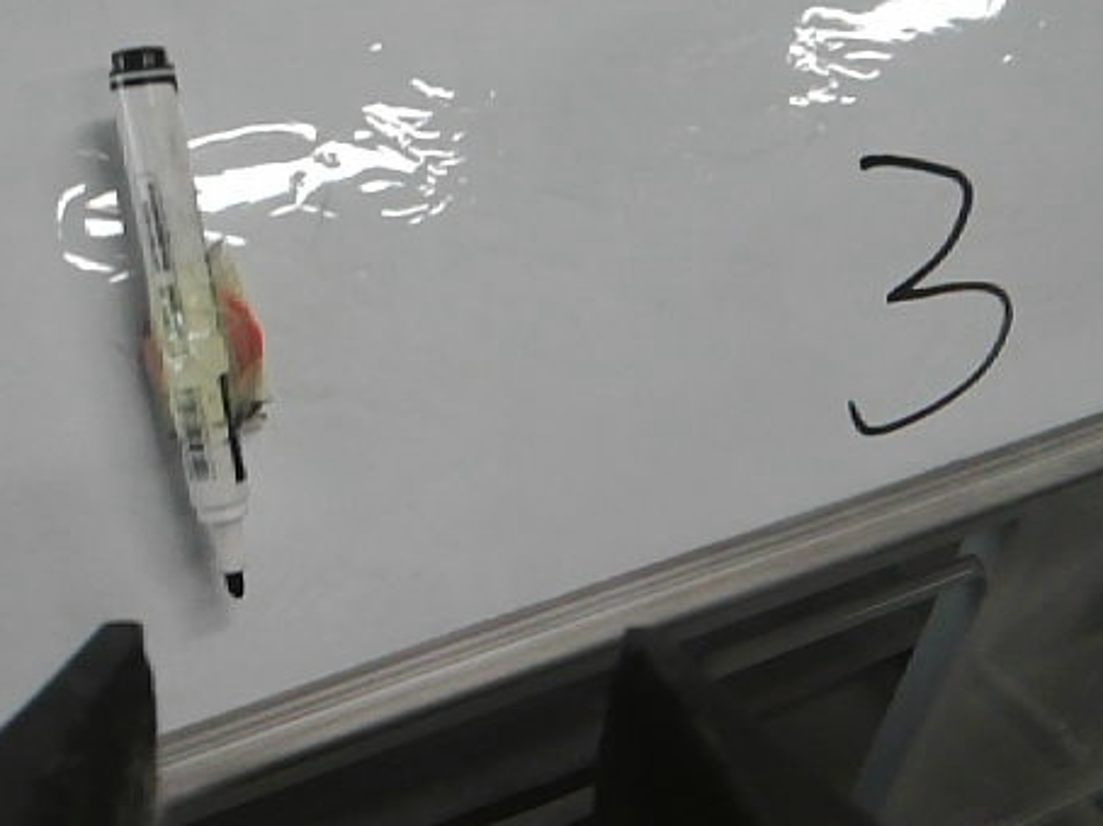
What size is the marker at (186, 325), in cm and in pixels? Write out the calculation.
Actual size ≈ 13.4 cm
Endpoints: (139, 49), (234, 597)
Apparent size = √((234 - 139)² + (597 - 49)²) = 556 px
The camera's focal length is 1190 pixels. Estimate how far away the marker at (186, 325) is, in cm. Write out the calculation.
Depth = focal length × actual size / apparent size = 1190 × 13.4 / 556 = 28.7 cm
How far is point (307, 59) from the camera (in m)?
0.309
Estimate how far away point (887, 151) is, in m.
0.364
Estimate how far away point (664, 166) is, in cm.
34.3
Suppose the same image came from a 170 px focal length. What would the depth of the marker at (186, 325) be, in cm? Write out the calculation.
Depth = focal length × actual size / apparent size = 170 × 13.4 / 556 = 4.1 cm
